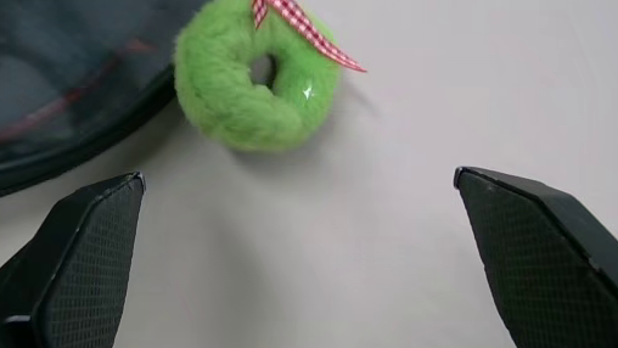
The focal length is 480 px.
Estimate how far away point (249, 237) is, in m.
0.173
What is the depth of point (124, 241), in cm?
9.2
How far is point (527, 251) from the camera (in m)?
0.076
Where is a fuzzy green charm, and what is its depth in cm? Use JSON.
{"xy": [243, 114], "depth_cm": 15.0}
